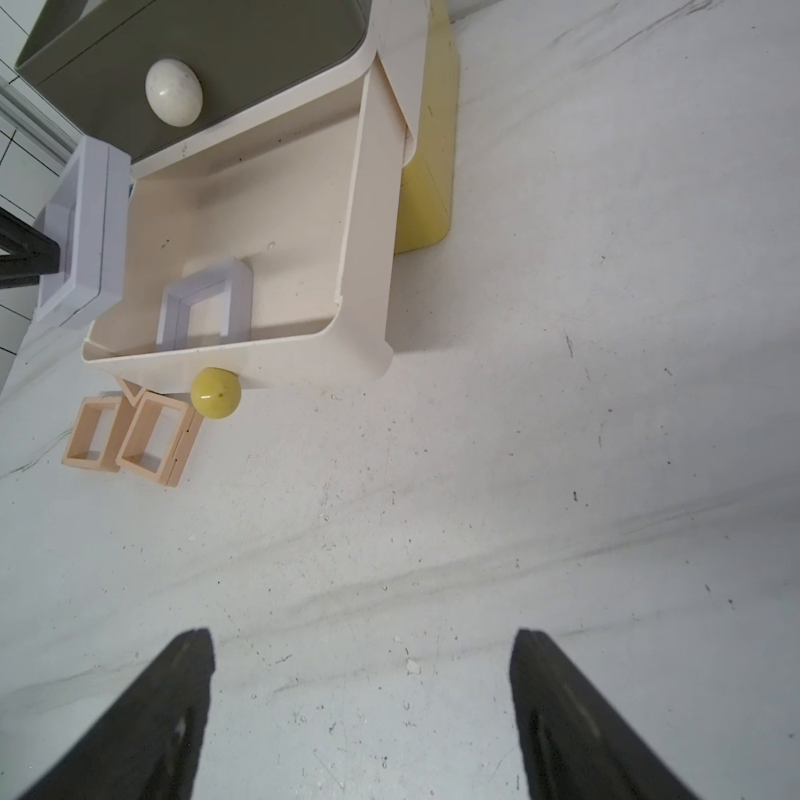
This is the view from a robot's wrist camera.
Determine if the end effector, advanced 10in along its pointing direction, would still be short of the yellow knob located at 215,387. no
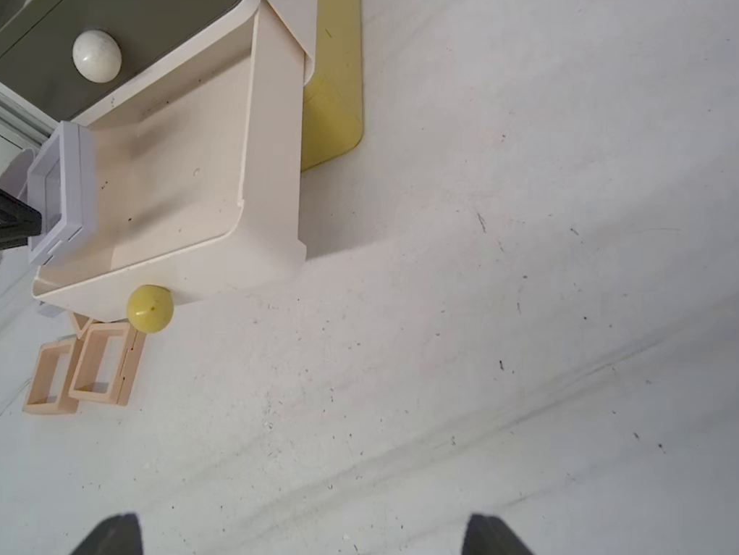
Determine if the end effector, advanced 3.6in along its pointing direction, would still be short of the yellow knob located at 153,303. yes
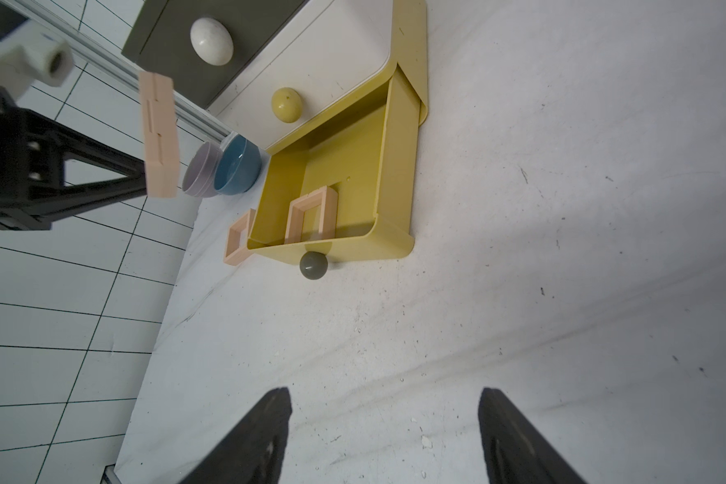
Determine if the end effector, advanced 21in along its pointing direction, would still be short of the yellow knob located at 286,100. no
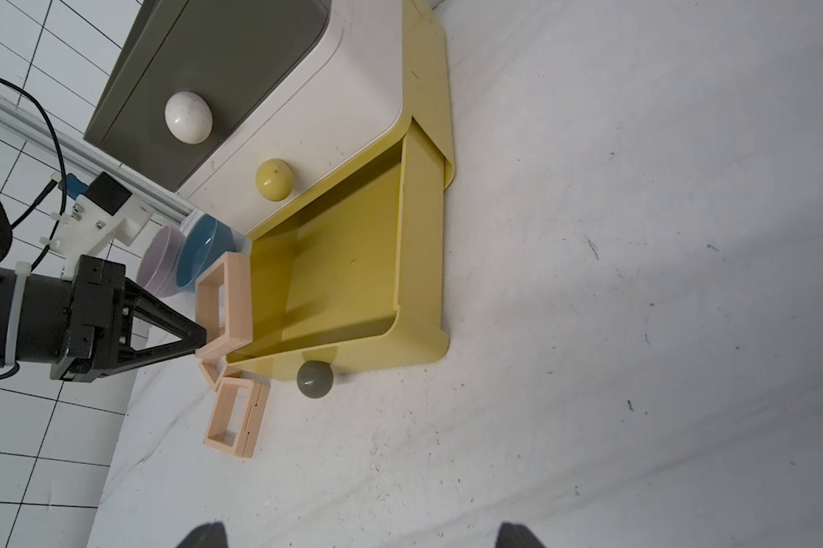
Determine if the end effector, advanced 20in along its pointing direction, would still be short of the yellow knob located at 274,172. no
